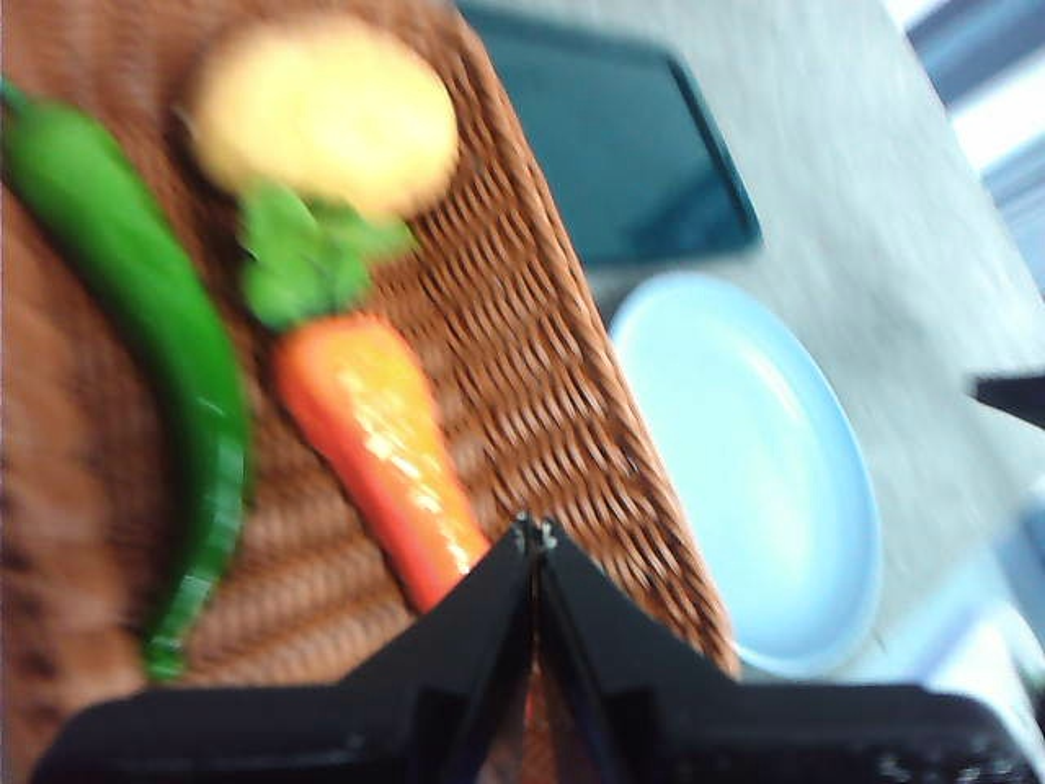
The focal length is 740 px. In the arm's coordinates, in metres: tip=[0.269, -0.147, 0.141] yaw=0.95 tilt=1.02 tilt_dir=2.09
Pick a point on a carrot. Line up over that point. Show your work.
Carrot: pixel (350, 376)
Spot straight below the gripper: (301, 657)
Gap right in the image ≈ -0.011 m (as if seen from straight overhead; perspective puts the point's pixel right of the landing spot)
Gap up in the image ≈ 0.073 m
Image right, in the arm's axes = (cos(yaw), sin(yaw)) = (cos(0.95), sin(0.95)) = (0.582, 0.813)
Image up, in the arm's axes = (-sin(yaw), cos(yaw)) = (-0.813, 0.582)
Move = gap right × image right + gap up × image up = -0.011 × (0.582, 0.813) + 0.073 × (-0.813, 0.582) = (-0.066, 0.034) m
Target = tip + move = (0.269, -0.147) + (-0.066, 0.034) = (0.203, -0.113) m
Length of the move = √((-0.066)² + 0.034²) = 0.074 m
Lined up already (within 0.02 m)? 0.074 ≥ 0.02, so no
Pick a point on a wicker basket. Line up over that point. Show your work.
Wicker basket: pixel (492, 302)
Spot straight below the gripper: (301, 657)
Gap right in the image ≈ 0.044 m
Gap up in the image ≈ 0.130 m
Image right, in the arm's axes = (cos(yaw), sin(yaw)) = (cos(0.95), sin(0.95)) = (0.582, 0.813)
Image up, in the arm's axes = (-sin(yaw), cos(yaw)) = (-0.813, 0.582)
Move = gap right × image right + gap up × image up = 0.044 × (0.582, 0.813) + 0.130 × (-0.813, 0.582) = (-0.080, 0.111) m
Target = tip + move = (0.269, -0.147) + (-0.080, 0.111) = (0.189, -0.036) m
Length of the move = √((-0.080)² + 0.111²) = 0.137 m
Lined up already (within 0.02 m)? 0.137 ≥ 0.02, so no
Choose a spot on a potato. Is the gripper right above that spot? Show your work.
Potato: pixel (320, 106)
Spot straight below the gripper: (301, 657)
Gap right in the image ≈ -0.039 m (as if seen from straight overhead; perspective puts the point's pixel right of the landing spot)
Gap up in the image ≈ 0.149 m
Image right, in the arm's axes = (cos(yaw), sin(yaw)) = (cos(0.95), sin(0.95)) = (0.582, 0.813)
Image up, in the arm's axes = (-sin(yaw), cos(yaw)) = (-0.813, 0.582)
Move = gap right × image right + gap up × image up = -0.039 × (0.582, 0.813) + 0.149 × (-0.813, 0.582) = (-0.144, 0.055) m
Target = tip + move = (0.269, -0.147) + (-0.144, 0.055) = (0.125, -0.092) m
Length of the move = √((-0.144)² + 0.055²) = 0.154 m
Lined up (within 0.02 m)? 0.154 ≥ 0.02, so no
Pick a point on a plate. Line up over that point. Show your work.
Plate: pixel (745, 417)
Spot straight below the gripper: (301, 657)
Gap right in the image ≈ 0.232 m
Gap up in the image ≈ 0.154 m
Image right, in the arm's axes = (cos(yaw), sin(yaw)) = (cos(0.95), sin(0.95)) = (0.582, 0.813)
Image up, in the arm's axes = (-sin(yaw), cos(yaw)) = (-0.813, 0.582)
Move = gap right × image right + gap up × image up = 0.232 × (0.582, 0.813) + 0.154 × (-0.813, 0.582) = (0.010, 0.278) m
Target = tip + move = (0.269, -0.147) + (0.010, 0.278) = (0.279, 0.131) m
Length of the move = √(0.010² + 0.278²) = 0.278 m
Lined up already (within 0.02 m)? 0.278 ≥ 0.02, so no
